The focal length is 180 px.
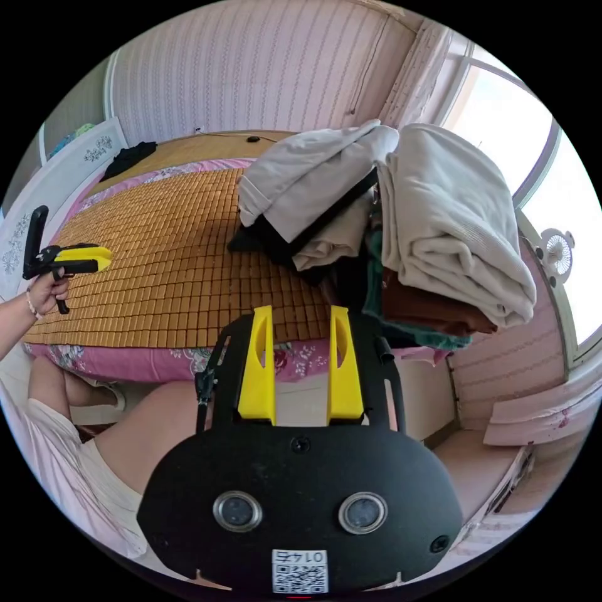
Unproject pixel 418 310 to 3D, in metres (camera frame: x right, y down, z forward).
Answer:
(0.129, 0.003, 0.167)

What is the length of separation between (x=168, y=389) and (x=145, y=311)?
189 mm

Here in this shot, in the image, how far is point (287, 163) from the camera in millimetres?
287

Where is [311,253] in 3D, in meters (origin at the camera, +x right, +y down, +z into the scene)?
(0.024, -0.112, 0.355)

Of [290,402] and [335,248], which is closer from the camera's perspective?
[335,248]

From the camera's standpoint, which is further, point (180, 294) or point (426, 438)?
point (426, 438)

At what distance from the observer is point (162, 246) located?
40.7 cm

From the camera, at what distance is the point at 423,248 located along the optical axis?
139 mm

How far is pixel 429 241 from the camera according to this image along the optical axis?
0.133 meters

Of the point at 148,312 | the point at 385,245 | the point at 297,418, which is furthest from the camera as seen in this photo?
the point at 297,418

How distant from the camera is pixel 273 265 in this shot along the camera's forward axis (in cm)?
43.2

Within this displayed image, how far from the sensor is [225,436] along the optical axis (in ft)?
0.149

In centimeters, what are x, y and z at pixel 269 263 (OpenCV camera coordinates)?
(-7.5, -11.2, 43.4)

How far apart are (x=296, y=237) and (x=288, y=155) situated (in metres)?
0.183

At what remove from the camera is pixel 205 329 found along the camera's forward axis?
337 mm

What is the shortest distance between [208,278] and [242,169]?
25.44 inches

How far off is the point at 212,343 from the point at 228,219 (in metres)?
0.387

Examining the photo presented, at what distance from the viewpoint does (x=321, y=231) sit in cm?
33.0

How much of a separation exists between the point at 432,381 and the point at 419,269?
1.299m

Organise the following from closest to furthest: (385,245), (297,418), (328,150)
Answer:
(385,245) → (328,150) → (297,418)

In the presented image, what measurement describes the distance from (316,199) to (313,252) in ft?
0.348

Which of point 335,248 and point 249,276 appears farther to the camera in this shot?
point 249,276

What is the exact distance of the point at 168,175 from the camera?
0.595 metres
